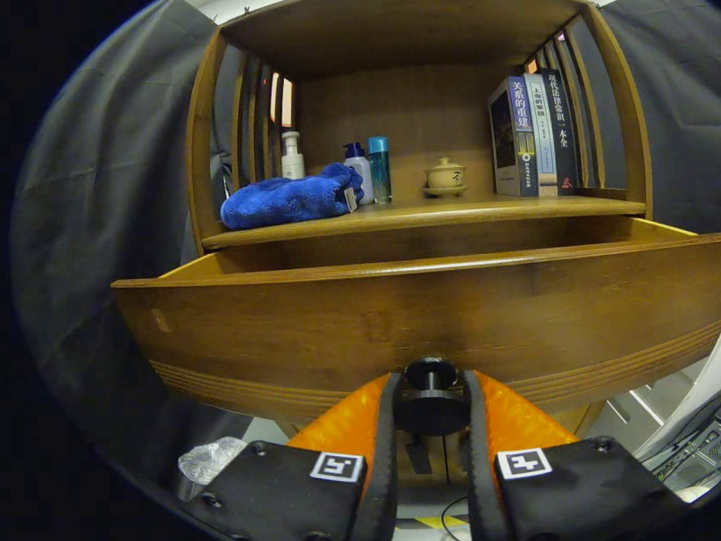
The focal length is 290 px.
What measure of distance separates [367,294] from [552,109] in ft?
1.544

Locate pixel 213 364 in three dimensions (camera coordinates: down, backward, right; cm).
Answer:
(7.8, -18.9, -11.4)

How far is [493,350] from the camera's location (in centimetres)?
14.2

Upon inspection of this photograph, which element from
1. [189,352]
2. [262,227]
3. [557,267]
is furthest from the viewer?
[262,227]

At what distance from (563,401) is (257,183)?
17.67 inches

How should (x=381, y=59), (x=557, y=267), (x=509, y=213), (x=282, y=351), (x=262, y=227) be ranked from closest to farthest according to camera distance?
(x=557, y=267)
(x=282, y=351)
(x=509, y=213)
(x=262, y=227)
(x=381, y=59)

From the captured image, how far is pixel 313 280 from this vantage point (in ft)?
0.482

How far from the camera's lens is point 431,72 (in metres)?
0.508

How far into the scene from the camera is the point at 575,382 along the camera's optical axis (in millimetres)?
137

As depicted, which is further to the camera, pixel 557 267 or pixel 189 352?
pixel 189 352

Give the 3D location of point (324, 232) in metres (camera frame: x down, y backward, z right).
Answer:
(-0.045, -0.299, -0.038)

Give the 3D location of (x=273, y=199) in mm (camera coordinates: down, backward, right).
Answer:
(-95, -338, -109)

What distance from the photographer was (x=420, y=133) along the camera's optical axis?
0.566m

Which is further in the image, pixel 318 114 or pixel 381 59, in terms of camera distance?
pixel 318 114

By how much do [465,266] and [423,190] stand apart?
461 mm

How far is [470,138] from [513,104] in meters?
0.194

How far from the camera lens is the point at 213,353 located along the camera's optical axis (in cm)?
18.5

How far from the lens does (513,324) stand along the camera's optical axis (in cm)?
13.4

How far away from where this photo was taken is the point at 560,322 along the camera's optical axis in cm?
12.9

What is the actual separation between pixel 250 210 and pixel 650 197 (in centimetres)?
48.5

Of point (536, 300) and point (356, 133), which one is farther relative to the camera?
point (356, 133)

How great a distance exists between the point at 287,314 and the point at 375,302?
51 mm

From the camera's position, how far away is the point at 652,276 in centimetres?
10.7
